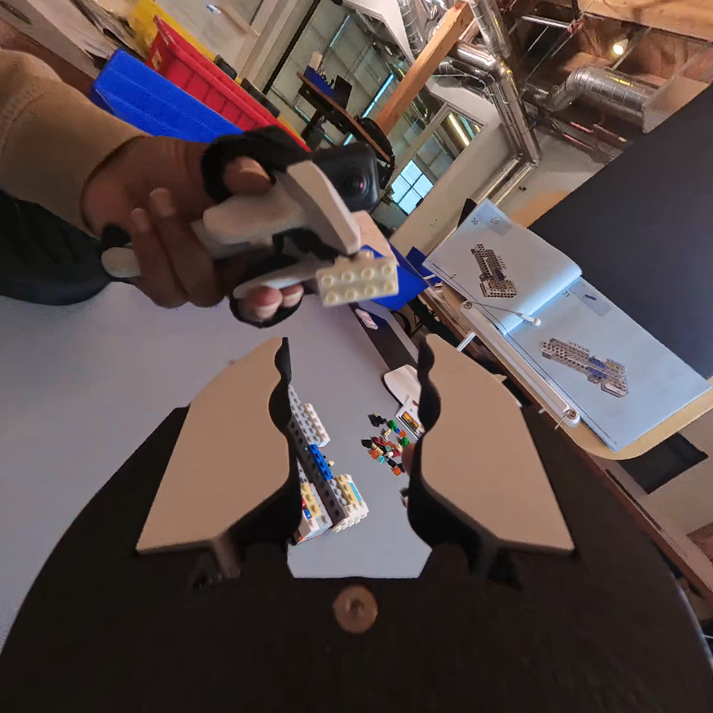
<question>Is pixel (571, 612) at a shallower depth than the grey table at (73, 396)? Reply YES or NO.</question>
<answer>YES</answer>
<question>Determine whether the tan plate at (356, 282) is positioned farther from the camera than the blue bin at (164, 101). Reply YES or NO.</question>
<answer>NO</answer>
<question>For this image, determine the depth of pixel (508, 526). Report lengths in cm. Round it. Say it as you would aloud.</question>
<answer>six centimetres</answer>
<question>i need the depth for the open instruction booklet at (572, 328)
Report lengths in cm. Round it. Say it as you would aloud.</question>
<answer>forty-five centimetres</answer>
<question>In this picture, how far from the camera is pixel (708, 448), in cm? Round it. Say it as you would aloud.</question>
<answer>three hundred fifty-seven centimetres</answer>
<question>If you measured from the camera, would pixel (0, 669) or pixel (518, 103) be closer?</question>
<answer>pixel (0, 669)</answer>
